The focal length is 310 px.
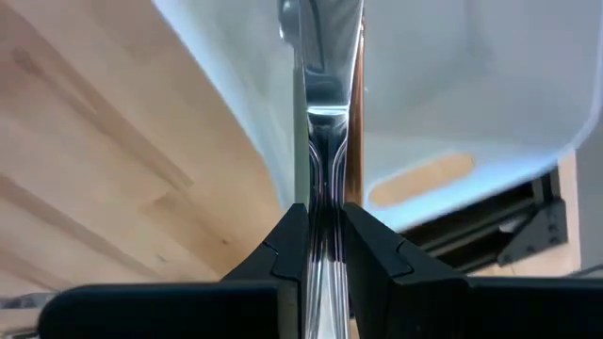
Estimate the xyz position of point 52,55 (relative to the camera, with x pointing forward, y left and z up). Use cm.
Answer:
(16.6, 13.5, 6.1)

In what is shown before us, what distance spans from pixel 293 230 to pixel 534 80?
5.25 inches

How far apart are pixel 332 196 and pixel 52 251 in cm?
26.8

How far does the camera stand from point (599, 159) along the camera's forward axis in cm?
24.6

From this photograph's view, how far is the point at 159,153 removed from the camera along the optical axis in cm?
20.7

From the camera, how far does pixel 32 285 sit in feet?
0.903

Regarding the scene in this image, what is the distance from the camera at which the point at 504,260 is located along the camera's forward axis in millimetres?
277

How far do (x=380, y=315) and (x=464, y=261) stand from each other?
0.845ft

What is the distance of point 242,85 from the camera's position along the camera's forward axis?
184 mm

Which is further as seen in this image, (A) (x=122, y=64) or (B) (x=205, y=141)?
(B) (x=205, y=141)

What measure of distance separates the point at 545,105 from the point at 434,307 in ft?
0.432

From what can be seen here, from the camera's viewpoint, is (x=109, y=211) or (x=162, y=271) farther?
(x=162, y=271)

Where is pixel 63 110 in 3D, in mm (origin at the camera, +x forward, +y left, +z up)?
(184, 144, 34)

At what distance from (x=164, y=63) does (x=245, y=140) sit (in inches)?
2.62

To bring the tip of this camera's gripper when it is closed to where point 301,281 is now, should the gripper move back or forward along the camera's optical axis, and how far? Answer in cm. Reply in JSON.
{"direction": "back", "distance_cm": 4.7}

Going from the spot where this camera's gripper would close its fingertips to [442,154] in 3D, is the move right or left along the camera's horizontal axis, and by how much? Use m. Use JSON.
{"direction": "right", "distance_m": 0.066}

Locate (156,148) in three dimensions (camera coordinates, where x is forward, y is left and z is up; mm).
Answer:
(205, 96, 13)

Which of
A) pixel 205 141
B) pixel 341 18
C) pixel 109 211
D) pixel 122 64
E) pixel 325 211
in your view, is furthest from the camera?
pixel 109 211

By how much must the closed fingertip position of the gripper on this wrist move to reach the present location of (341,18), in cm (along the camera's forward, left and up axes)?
(2.1, -0.7, 8.2)

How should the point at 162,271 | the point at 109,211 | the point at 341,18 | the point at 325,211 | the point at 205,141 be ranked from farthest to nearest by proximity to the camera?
the point at 162,271
the point at 109,211
the point at 205,141
the point at 341,18
the point at 325,211

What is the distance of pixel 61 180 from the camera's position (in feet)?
0.699

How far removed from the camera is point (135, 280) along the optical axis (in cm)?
28.3

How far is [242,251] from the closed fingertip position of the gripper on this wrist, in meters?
0.183

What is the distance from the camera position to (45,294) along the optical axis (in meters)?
0.283

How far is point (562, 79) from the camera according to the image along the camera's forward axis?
0.406ft

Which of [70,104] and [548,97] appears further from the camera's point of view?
[70,104]

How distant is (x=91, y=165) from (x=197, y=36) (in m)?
0.119
